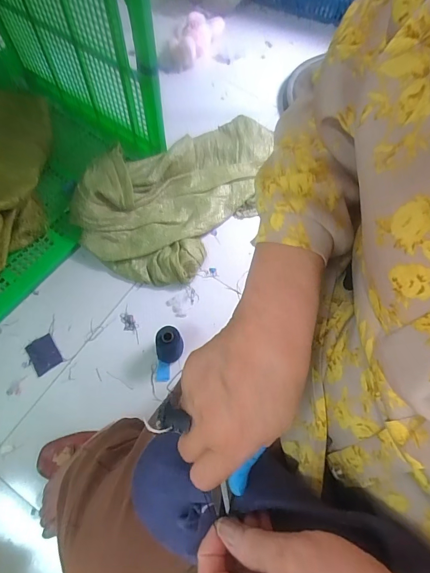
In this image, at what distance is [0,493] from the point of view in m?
0.711

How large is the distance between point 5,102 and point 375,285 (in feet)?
3.598

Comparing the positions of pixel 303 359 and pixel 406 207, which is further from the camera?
pixel 303 359

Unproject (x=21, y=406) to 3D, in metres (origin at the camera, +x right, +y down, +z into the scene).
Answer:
(-0.415, 0.258, 0.764)

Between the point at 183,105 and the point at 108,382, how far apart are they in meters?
0.887

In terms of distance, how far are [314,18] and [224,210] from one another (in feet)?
2.907

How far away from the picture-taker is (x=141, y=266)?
87.3cm

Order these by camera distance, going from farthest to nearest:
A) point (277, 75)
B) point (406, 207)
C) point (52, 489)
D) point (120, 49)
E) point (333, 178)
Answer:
point (277, 75)
point (120, 49)
point (52, 489)
point (333, 178)
point (406, 207)

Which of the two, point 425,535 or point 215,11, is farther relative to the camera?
point 215,11

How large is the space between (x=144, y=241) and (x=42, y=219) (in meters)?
0.269

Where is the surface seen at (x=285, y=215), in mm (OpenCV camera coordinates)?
(53, -53, 267)

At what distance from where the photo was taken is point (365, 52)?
9.32 inches

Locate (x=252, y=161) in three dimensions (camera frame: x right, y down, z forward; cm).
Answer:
(10.5, -35.4, 101.2)

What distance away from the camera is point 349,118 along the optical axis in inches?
9.67

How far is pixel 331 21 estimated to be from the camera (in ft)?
4.269

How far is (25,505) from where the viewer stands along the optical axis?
70.2 cm

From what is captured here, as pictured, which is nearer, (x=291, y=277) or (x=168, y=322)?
(x=291, y=277)

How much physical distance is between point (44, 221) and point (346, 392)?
2.793 feet

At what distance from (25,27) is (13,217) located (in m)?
0.503

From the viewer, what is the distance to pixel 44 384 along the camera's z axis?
781 millimetres

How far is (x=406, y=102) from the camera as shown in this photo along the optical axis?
0.602ft

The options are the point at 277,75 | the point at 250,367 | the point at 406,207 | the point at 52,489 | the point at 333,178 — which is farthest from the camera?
the point at 277,75

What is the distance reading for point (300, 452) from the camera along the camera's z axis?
0.303 m
